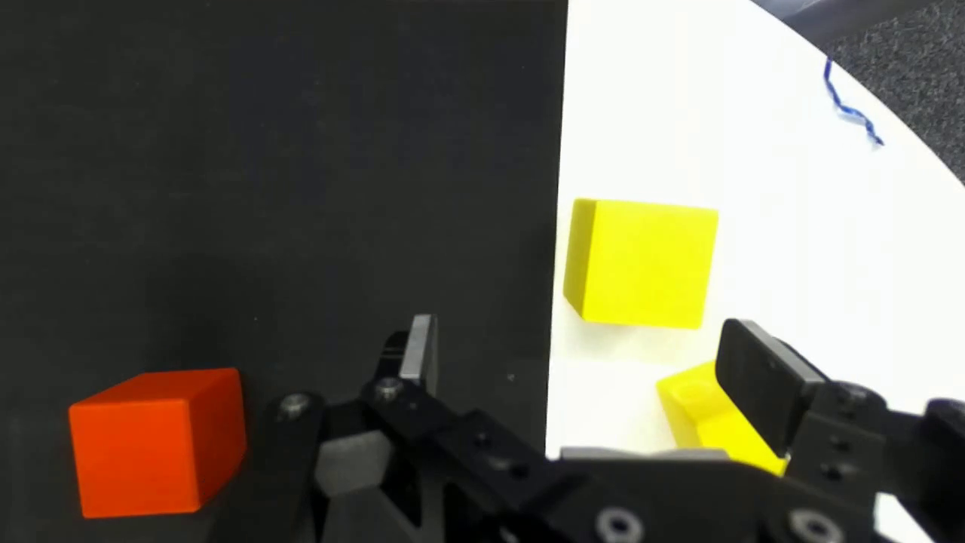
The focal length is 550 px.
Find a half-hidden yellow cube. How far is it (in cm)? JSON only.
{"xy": [700, 407], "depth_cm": 24.7}
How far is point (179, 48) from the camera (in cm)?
25.7
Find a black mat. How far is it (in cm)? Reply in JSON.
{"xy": [323, 173], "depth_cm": 26.7}
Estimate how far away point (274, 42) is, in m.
0.257
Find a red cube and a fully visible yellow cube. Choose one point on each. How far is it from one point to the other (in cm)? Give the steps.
Red cube: pixel (135, 452), depth ≈ 22.9 cm
Fully visible yellow cube: pixel (648, 264), depth ≈ 22.1 cm
Gap in the image plane ≈ 22.4 cm
Depth gap = 22.9 − 22.1 = 0.8 cm
Total distance = √(gap in the image plane² + depth gap²) = √(22.4² + 0.8²) = 22.4 cm
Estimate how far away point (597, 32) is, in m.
0.259
